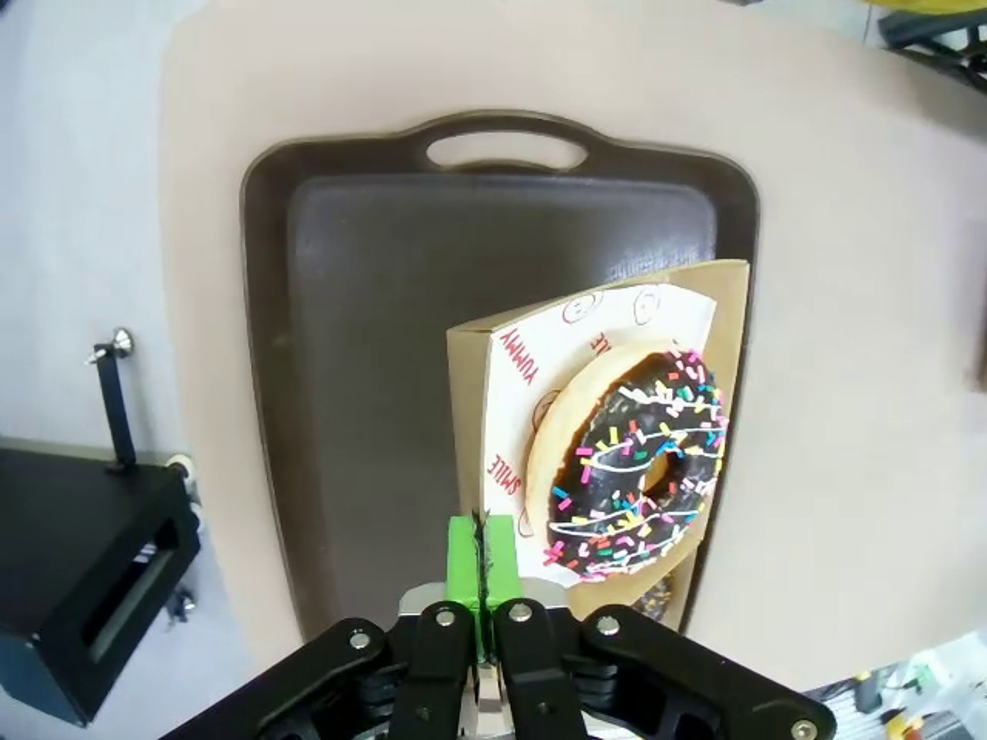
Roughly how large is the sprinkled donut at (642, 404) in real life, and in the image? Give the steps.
True span ≈ 8.3 cm
Edges: (578, 573), (673, 345)
Span in the image = √((673 - 578)² + (573 - 345)²) = 247 px
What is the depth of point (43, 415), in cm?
117.7
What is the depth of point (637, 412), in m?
0.17
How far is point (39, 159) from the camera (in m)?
0.96
